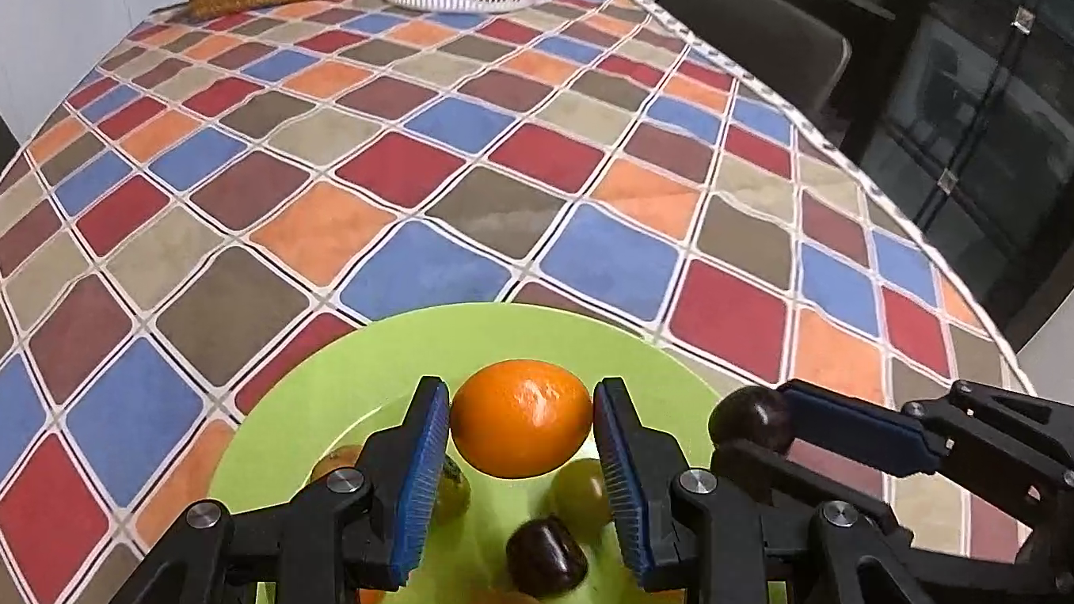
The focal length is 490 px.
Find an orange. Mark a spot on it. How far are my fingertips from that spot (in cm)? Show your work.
Where the fingertips would meet: at (519, 393), depth ≈ 13.1 cm
Orange: at (523, 430), depth ≈ 11.0 cm
Ahead = object depth - fingertip depth = 11.0 - 13.1 = -2.1 cm
Right of the fingertips ≈ 0.1 cm
Down from the fingertips ≈ 0.3 cm
Distance = √(ahead² + right² + down²) = √((-2.1)² + 0.1² + 0.3²) = 2.1 cm
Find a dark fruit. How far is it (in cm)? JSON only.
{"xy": [748, 419], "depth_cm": 11.7}
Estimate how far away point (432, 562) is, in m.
0.147
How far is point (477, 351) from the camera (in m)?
0.201
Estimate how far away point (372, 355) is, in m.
0.191
